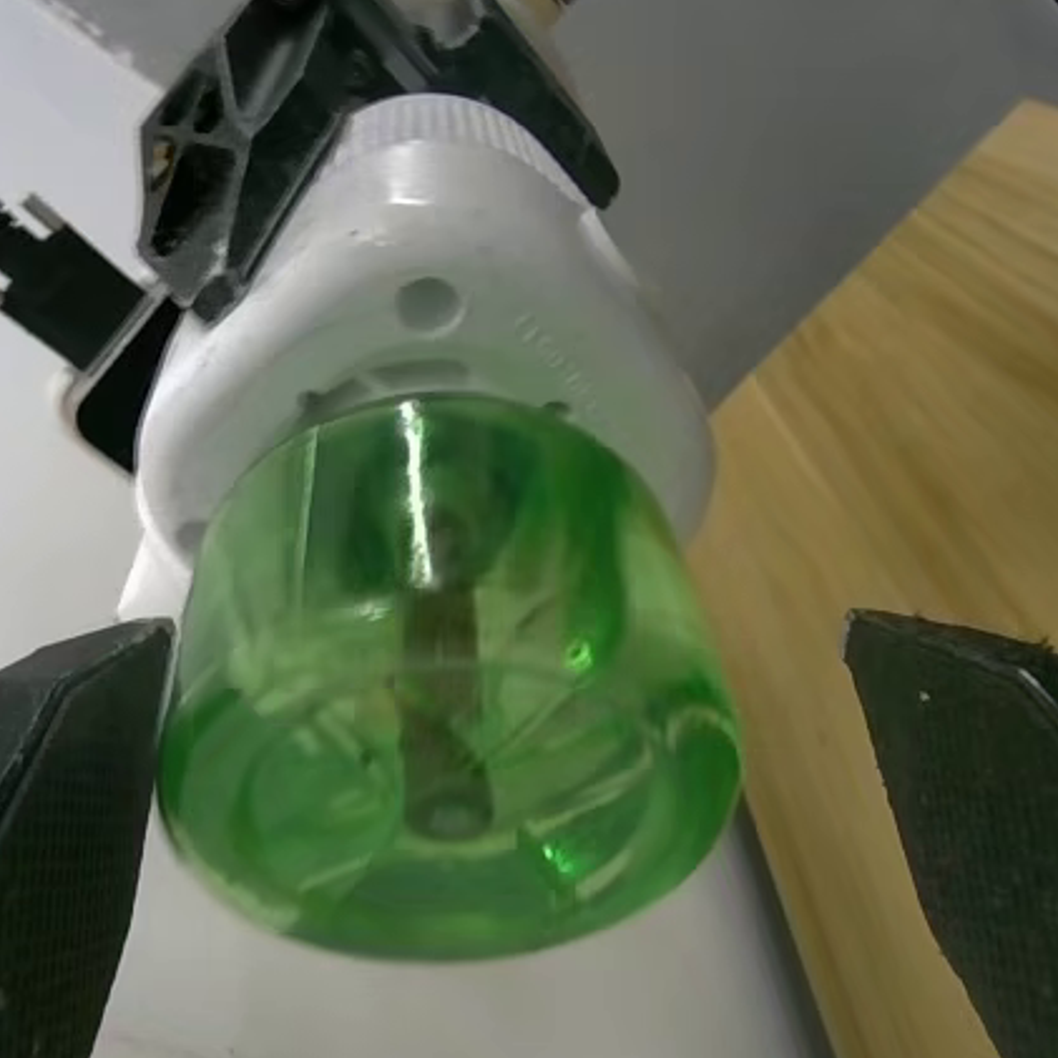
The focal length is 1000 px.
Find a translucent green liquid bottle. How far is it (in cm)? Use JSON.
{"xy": [453, 730], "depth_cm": 8.4}
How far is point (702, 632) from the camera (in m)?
0.090
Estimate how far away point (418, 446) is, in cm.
9.0
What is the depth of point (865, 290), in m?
0.483
